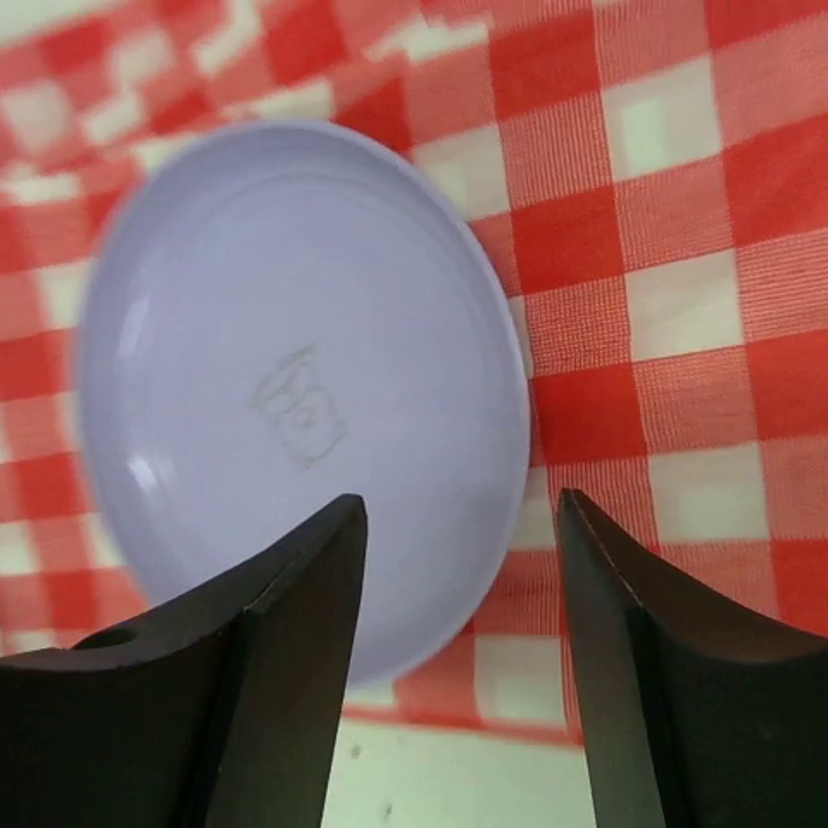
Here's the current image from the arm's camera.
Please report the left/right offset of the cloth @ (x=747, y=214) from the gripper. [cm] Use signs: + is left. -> -7.8
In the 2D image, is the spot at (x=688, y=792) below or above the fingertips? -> below
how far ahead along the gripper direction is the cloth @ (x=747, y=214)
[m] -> 0.081
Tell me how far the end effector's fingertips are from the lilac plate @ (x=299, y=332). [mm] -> 133
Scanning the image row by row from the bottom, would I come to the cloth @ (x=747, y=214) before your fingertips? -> no
